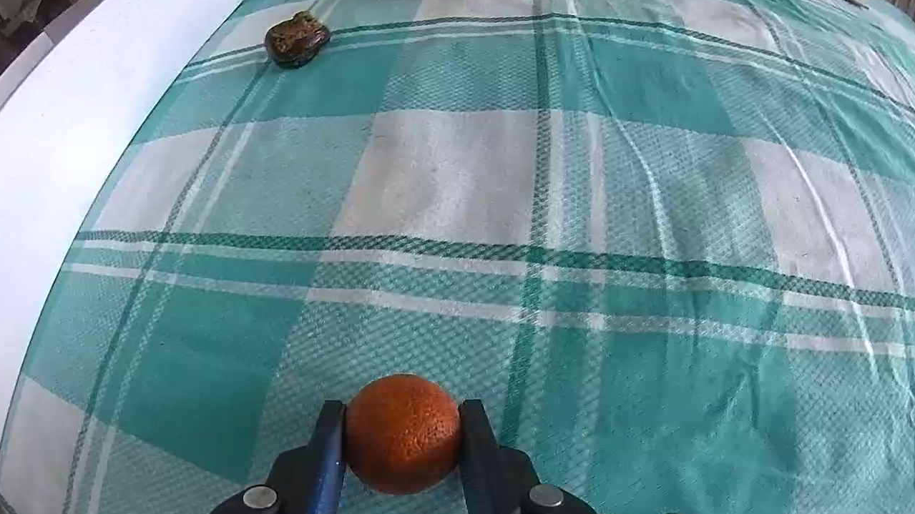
[request] Looking at this image, is the small orange at (403, 423) too wide for a gripper whose fingers open to 7 centimetres?
A. No
B. Yes
[reply] A. No
[request] Can you tell whether the dark brown wrinkled fruit at (295, 39) is farther from the camera or closer to it than the small orange at (403, 423)?
A. farther
B. closer
[reply] A. farther
[request] Take the dark brown wrinkled fruit at (295, 39) as the reference point: in the frame, is the small orange at (403, 423) up or down from it?
A. down
B. up
[reply] A. down
